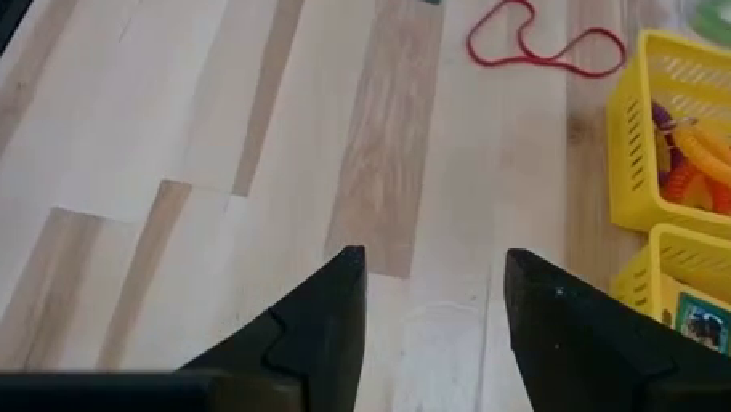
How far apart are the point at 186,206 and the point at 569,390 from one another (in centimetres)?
22.5

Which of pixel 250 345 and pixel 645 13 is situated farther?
pixel 645 13

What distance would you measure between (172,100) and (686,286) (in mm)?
290

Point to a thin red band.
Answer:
(539, 58)

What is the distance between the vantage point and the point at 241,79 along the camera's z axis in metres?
0.29

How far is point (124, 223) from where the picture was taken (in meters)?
0.26

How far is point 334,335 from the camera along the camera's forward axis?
0.07m

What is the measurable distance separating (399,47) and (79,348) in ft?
0.77

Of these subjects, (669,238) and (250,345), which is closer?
(250,345)

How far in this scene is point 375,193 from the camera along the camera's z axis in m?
0.28

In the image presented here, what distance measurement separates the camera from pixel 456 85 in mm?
318

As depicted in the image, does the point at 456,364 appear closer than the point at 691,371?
No

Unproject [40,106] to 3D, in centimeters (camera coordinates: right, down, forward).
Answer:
(-16.6, -5.1, 26.9)

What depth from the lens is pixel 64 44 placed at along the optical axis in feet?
0.93

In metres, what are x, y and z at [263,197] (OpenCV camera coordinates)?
(-0.053, -0.004, 0.273)

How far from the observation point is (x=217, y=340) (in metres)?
0.25

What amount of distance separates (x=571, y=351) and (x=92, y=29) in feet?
1.00

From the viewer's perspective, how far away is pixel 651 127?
10.29 inches
